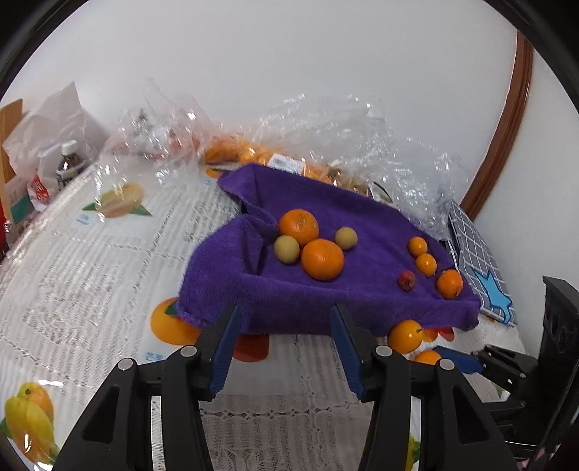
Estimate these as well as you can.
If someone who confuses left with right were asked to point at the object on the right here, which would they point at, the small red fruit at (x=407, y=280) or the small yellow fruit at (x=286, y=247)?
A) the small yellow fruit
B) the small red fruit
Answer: A
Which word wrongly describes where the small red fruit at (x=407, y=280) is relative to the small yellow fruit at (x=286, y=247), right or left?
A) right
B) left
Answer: B
